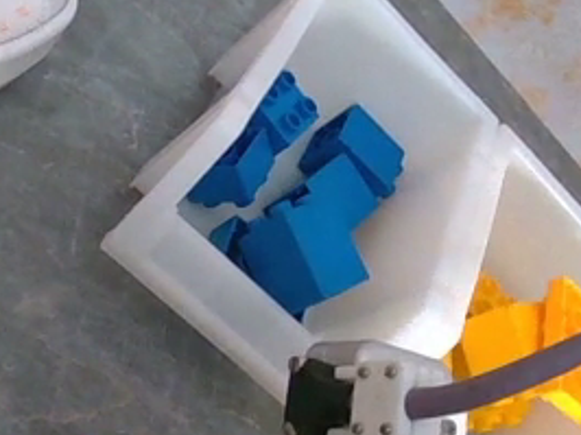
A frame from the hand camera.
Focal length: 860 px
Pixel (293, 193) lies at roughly 40.3 cm from the camera.
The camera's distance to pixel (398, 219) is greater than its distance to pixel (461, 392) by 21.7 cm.
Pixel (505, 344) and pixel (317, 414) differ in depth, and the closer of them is pixel (317, 414).
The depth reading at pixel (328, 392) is 22.9 cm.
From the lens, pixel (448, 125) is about 44.3 cm away.
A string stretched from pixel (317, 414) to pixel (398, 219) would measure 20.3 cm.
